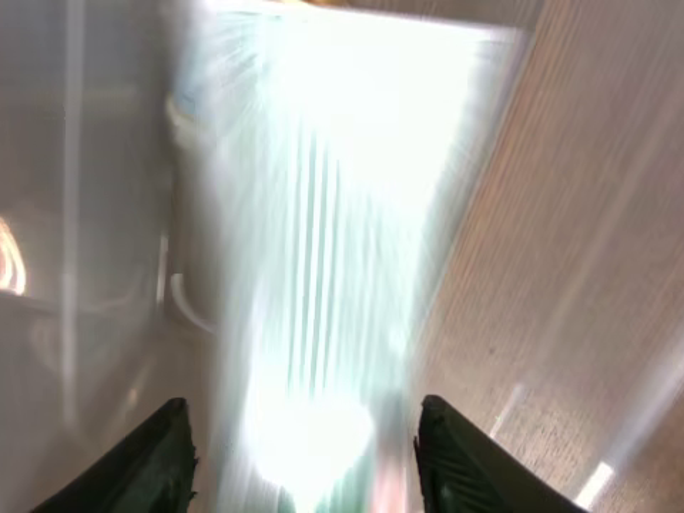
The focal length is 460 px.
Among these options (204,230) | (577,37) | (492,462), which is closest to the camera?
(492,462)

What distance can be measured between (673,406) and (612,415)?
0.026 metres

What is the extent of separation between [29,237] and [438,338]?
0.179m

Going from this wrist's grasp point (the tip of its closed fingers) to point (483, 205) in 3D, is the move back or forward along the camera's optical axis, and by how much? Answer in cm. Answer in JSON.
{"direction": "forward", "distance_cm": 8.5}

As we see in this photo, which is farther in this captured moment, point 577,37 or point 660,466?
point 660,466

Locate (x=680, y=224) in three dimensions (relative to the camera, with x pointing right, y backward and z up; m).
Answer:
(0.128, -0.183, 0.012)

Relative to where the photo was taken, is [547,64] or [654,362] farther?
[654,362]

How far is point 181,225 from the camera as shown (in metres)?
0.187

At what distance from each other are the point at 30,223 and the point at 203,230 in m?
0.072

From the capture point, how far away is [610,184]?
0.580ft

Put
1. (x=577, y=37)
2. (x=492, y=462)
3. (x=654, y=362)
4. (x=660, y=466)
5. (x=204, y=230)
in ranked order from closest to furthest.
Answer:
(x=492, y=462), (x=577, y=37), (x=204, y=230), (x=654, y=362), (x=660, y=466)

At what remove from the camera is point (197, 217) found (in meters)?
0.186

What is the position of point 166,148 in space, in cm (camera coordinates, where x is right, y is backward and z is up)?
(-6.8, -17.4, 4.1)

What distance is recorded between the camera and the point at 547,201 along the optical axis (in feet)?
0.587

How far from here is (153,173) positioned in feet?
0.585

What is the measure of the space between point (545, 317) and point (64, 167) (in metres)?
0.205

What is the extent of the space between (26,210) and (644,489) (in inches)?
12.45

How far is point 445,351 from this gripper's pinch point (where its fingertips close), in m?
0.123

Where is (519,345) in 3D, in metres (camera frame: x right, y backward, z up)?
(0.076, -0.204, -0.038)

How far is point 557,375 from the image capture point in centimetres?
21.1

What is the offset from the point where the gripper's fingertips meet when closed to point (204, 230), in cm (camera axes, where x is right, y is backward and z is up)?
(-4.9, -9.3, 4.5)

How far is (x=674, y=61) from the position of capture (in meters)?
0.160

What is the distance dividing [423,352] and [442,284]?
0.113ft

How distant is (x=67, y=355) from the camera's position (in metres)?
0.210

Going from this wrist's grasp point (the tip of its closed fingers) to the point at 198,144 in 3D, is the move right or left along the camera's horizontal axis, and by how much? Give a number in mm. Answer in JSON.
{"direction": "left", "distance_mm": 47}

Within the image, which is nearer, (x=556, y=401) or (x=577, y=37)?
(x=577, y=37)

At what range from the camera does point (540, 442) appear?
22.6cm
